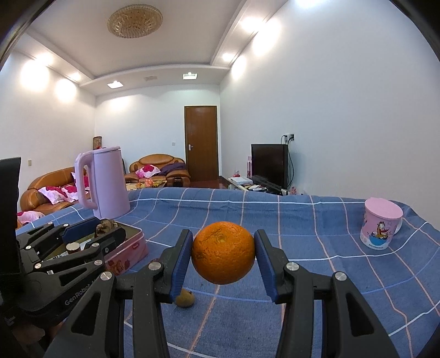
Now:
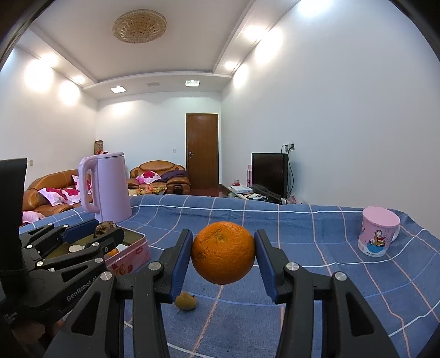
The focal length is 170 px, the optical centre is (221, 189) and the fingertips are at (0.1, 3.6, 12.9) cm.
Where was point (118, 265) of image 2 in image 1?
[115, 261]
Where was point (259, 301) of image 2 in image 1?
[259, 297]
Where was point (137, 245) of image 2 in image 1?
[134, 240]
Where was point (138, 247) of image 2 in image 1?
[135, 242]
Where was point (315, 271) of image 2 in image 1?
[316, 269]
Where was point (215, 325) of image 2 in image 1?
[213, 322]
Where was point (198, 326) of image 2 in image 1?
[195, 323]
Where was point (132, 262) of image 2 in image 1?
[129, 258]
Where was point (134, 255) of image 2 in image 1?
[130, 251]
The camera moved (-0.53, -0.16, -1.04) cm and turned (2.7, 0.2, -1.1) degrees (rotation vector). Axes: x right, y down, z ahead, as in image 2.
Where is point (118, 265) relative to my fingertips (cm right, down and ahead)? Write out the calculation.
Match in image 1: (115, 261)
Lens distortion: too large to triangulate
Depth by eye ≈ 21.4 cm
Right of the camera ≈ -16.4 cm
Down from the camera ≈ 12.1 cm
Offset = (right, down, depth) − fingertips = (-16.4, 12.1, 21.4) − (0.1, 3.6, 12.9) = (-16.5, 8.5, 8.5) cm
Would closing now pinch that exact spot? no
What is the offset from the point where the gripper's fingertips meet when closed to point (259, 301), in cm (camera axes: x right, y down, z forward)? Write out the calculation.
Match in image 1: (259, 297)
Lens distortion: too large to triangulate
Depth by eye ≈ 19.1 cm
Right of the camera ≈ 5.2 cm
Down from the camera ≈ 15.4 cm
Offset = (right, down, depth) − fingertips = (5.2, 15.4, 19.1) − (0.1, 3.6, 12.9) = (5.1, 11.8, 6.2) cm
Would closing now pinch that exact spot? no
